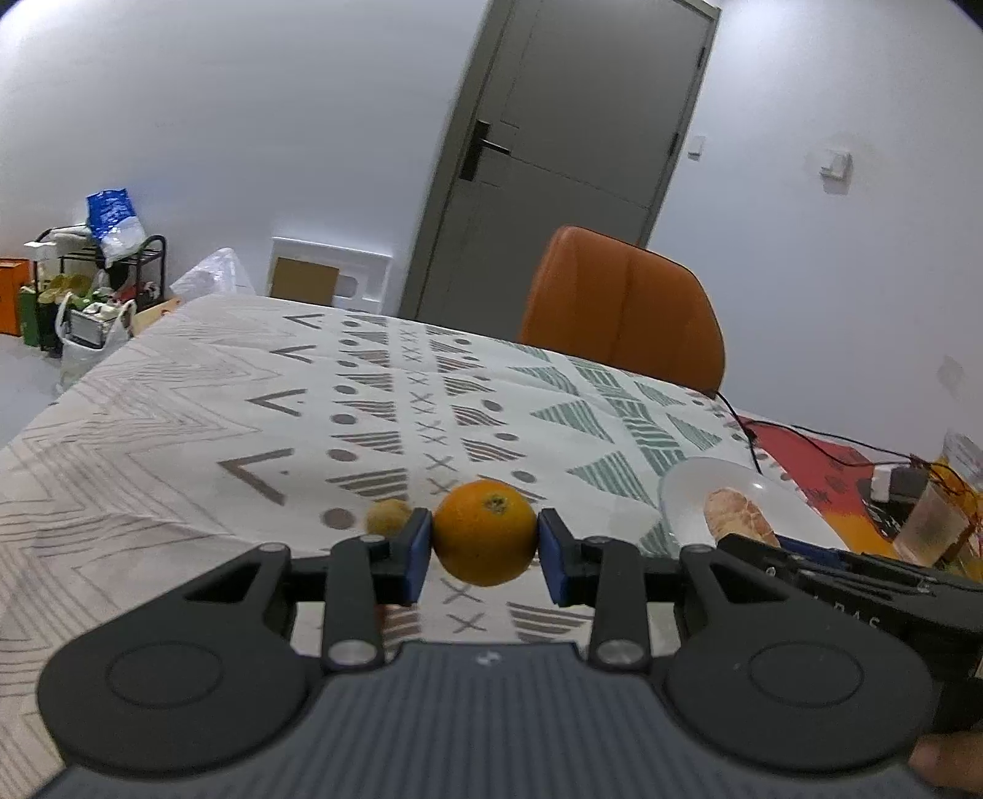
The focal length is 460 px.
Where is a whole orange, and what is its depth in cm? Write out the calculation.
Position in the image: (483, 522)
Edges: (484, 479), (484, 586)
Size in the image = 586 - 479 = 107 px
Actual size: about 3.2 cm
Distance from the camera = focal length * actual size / size in the image = 460 * 3.2 / 107 = 13.8 cm
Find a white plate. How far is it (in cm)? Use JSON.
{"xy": [684, 487], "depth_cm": 31.6}
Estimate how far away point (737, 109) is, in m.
1.19
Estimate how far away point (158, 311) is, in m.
1.34
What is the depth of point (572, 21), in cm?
122.7
